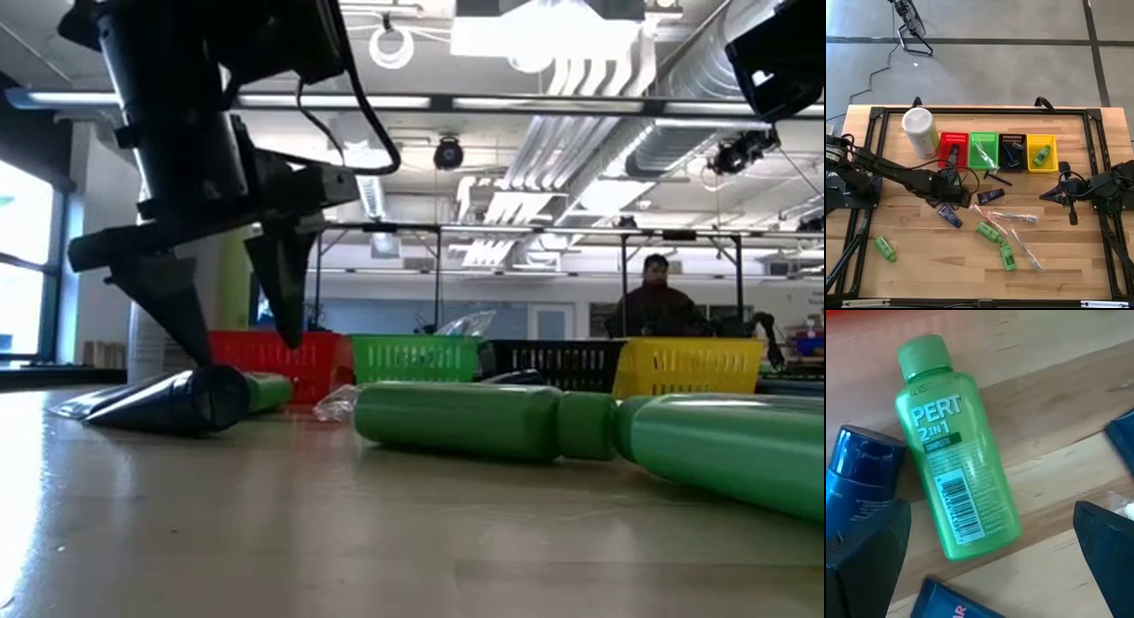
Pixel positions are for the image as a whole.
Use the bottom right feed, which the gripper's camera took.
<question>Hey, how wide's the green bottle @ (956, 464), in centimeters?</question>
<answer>3.5 centimeters</answer>
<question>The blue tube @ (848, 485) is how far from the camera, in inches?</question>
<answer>4.2 inches</answer>
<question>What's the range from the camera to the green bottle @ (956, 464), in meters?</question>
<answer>0.114 meters</answer>
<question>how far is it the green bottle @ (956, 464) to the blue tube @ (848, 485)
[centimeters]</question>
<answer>4.3 centimeters</answer>
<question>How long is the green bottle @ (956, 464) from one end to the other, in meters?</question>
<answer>0.094 meters</answer>
